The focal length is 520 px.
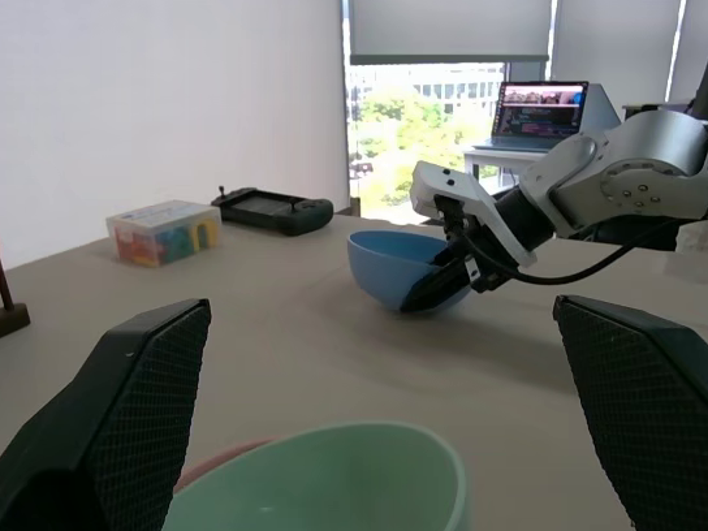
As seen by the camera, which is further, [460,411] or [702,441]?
[460,411]

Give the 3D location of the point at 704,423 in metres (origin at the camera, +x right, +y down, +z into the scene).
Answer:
(0.043, 0.020, 0.064)

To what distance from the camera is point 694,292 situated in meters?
0.49

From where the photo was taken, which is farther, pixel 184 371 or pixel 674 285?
pixel 674 285

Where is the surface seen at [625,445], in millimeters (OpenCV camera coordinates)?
(42, 28, 79)

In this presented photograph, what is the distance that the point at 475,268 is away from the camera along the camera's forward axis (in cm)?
41.4

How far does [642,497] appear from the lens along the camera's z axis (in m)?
0.07

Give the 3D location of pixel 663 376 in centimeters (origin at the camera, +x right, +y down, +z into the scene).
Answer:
(4.3, 1.5, 7.1)

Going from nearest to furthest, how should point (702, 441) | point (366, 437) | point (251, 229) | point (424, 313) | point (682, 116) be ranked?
1. point (702, 441)
2. point (366, 437)
3. point (682, 116)
4. point (424, 313)
5. point (251, 229)

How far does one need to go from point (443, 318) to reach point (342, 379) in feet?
0.41

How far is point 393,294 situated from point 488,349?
10.1 centimetres

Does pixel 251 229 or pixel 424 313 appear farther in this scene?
pixel 251 229

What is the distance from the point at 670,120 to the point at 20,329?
60.5 centimetres

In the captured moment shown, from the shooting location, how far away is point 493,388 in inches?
14.47

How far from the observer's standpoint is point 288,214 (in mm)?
774

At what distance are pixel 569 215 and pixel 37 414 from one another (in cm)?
40.0

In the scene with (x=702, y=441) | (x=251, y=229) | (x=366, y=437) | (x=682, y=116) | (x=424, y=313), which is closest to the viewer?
(x=702, y=441)

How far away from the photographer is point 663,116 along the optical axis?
0.35 metres

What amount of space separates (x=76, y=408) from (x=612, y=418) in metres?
0.08

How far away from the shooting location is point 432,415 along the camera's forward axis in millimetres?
346

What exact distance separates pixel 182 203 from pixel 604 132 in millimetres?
587

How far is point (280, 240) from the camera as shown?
762 millimetres

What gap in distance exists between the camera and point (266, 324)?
49.5 centimetres
